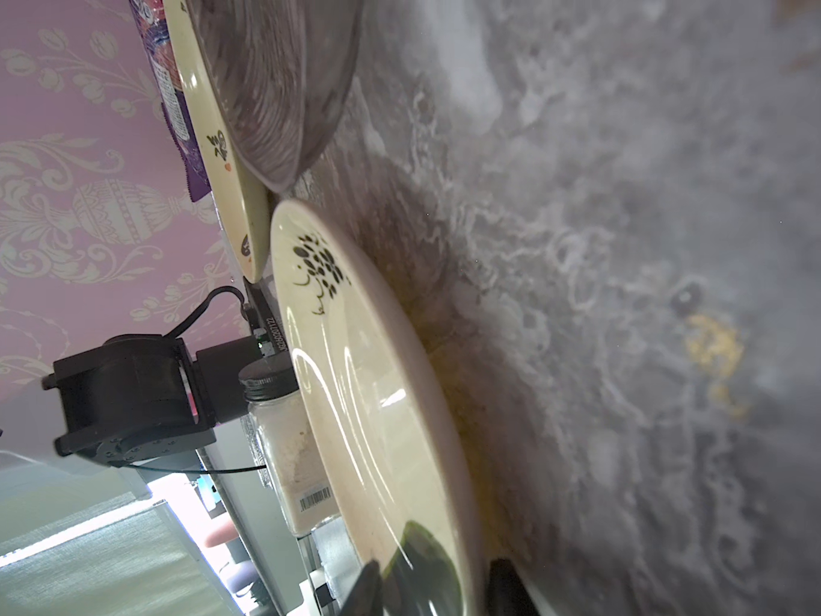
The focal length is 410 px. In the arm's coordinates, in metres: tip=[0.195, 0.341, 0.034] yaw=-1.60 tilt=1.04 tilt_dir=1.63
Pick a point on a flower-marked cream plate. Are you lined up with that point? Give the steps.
Flower-marked cream plate: at (392, 505)
Going straight down, the gripper lands at: (501, 538)
Error right in the image ≈ -0.043 m
Error up in the image ≈ -0.026 m (as if seen from straight overhead; perspective puts the point's pixel above the landing spot)
Image right, in the arm's axes = (cos(yaw), sin(yaw)) = (cos(-1.60), sin(-1.60)) = (-0.029, -1.000)
Image up, in the arm's axes = (-sin(yaw), cos(yaw)) = (1.000, -0.029)
Move = error right · image right + error up · image up = -0.043 · (-0.029, -1.000) + (-0.026) · (1.000, -0.029) = (-0.025, 0.044) m
Goal = tip + move = (0.195, 0.341) + (-0.025, 0.044) = (0.170, 0.385) m
Distance to move = √((-0.025)² + 0.044²) = 0.051 m
Lined up (within 0.02 m)? 0.051 ≥ 0.02, so no
